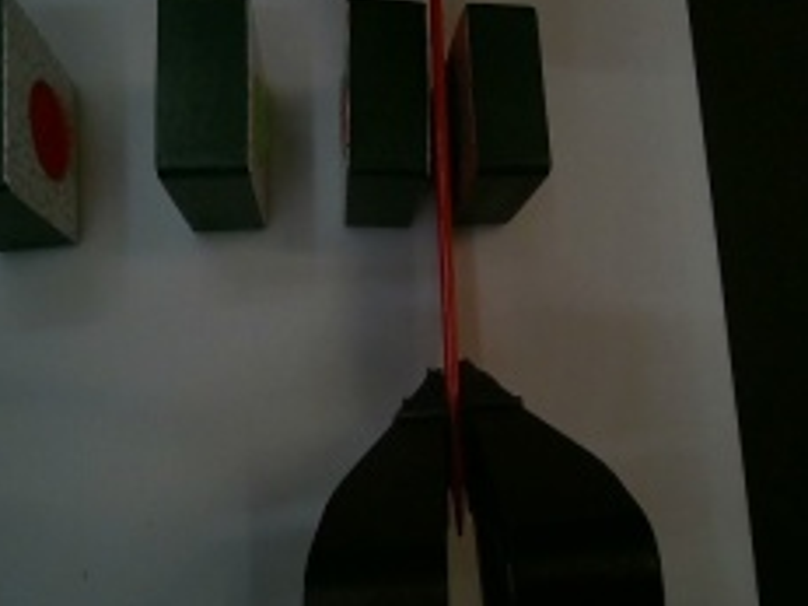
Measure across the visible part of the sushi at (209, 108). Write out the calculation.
Real size ≈ 2.0 cm
Opposite edges: (155, 108), (250, 108)
Size in the image = 250 − 155 = 95 px
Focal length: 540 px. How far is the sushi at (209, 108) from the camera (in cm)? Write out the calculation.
Distance from the camera = focal length × real size / size in the image = 540 × 2.0 / 95 = 11.4 cm
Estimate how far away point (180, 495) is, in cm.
14.0
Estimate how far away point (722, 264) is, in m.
0.172
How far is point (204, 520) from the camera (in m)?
0.140
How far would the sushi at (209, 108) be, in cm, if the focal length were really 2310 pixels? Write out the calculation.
Distance from the camera = focal length × real size / size in the image = 2310 × 2.0 / 95 = 48.6 cm
